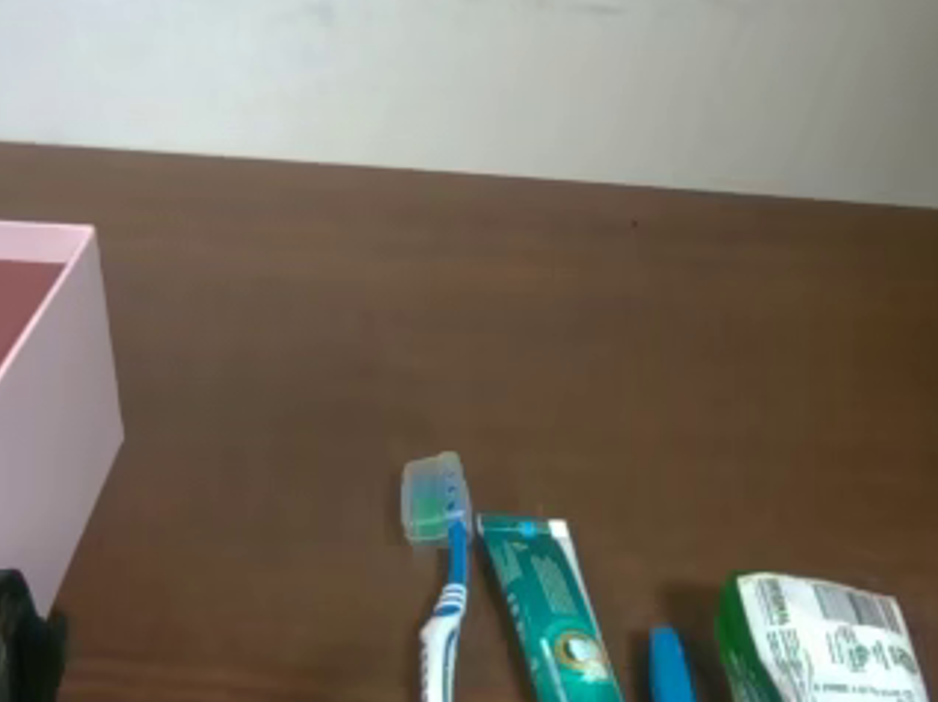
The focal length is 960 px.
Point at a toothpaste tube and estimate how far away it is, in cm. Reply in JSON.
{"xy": [529, 544], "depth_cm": 32.7}
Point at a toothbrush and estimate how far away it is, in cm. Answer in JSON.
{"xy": [438, 520], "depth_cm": 33.0}
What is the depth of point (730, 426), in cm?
41.4
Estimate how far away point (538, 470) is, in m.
0.378
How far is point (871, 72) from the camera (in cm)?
60.9
